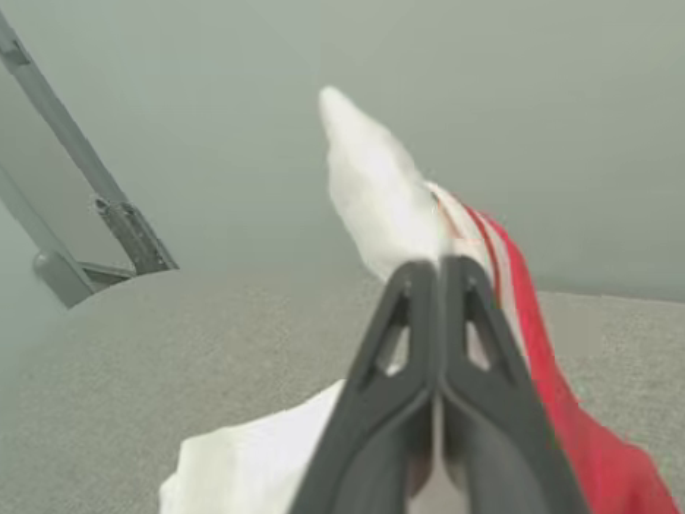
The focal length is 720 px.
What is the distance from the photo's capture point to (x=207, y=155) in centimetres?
90.2

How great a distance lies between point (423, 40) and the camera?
0.612 m

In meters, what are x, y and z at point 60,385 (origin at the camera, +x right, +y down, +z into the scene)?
(-0.184, 0.085, 0.499)

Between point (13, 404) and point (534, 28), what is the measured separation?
0.461 m

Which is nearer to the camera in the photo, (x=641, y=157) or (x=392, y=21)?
(x=641, y=157)

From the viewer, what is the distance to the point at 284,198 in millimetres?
865

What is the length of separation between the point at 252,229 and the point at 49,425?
51.1 cm

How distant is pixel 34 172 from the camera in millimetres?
1071

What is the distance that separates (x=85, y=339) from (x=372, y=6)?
1.172ft

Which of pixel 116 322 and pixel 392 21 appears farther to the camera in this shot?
pixel 392 21

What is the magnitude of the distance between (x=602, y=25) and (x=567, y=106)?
0.249 feet

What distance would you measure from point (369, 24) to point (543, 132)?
183mm

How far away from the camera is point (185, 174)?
954 mm

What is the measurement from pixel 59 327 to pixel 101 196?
0.538 metres

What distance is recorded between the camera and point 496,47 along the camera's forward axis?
0.575m

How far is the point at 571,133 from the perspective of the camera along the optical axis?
0.585m

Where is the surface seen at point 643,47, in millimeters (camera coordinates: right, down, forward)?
(221, -154, 505)

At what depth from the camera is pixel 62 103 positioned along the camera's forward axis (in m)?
1.014

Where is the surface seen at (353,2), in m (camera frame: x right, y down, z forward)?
(0.011, -0.225, 0.631)

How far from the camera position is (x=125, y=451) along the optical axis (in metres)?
0.398
